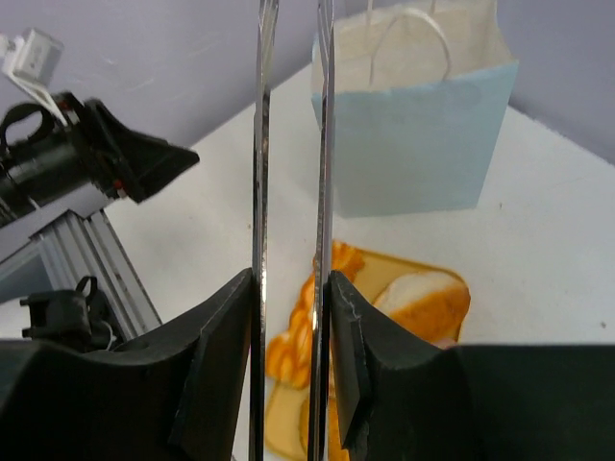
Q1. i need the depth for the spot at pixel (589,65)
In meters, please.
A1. about 0.522 meters

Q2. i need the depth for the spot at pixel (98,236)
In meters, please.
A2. about 0.742 meters

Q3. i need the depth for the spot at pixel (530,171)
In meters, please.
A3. about 0.599 meters

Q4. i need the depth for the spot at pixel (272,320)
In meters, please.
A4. about 0.576 meters

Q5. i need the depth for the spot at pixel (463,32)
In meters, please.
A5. about 0.452 meters

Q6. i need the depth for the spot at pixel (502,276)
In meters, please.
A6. about 0.534 meters

